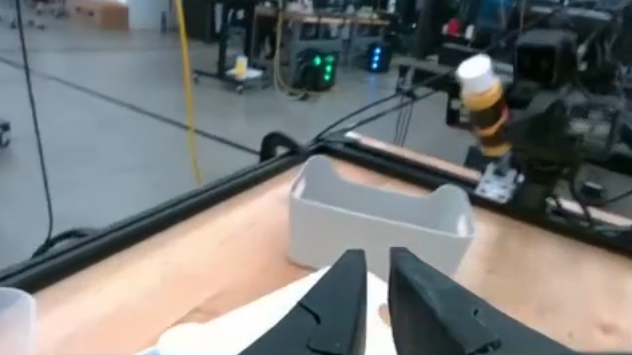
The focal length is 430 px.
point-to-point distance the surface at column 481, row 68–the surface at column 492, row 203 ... 0.31 m
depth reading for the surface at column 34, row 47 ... 5.01 m
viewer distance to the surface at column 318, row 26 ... 5.25 m
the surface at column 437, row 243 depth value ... 0.41 m
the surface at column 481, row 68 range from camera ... 0.44 m
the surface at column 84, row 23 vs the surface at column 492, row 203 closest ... The surface at column 492, row 203
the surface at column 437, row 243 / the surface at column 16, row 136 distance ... 3.10 m
